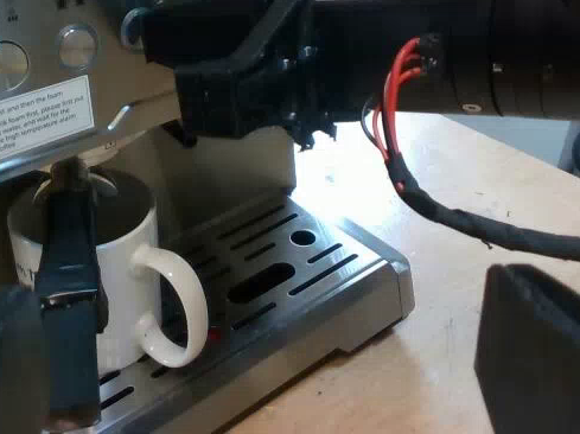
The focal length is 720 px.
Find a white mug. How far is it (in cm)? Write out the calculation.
Position in the image: (133, 261)
Edges: (149, 189), (153, 358)
Span in pixels = sqrt((153 - 149)**2 + (358 - 189)**2) = 169 px
Physical span ~ 9.7 cm
Depth = focal length * physical span / span in pixels = 720 * 9.7 / 169 = 41.3 cm
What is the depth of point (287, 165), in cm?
57.4
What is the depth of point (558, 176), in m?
0.71
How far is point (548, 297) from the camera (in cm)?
10.1
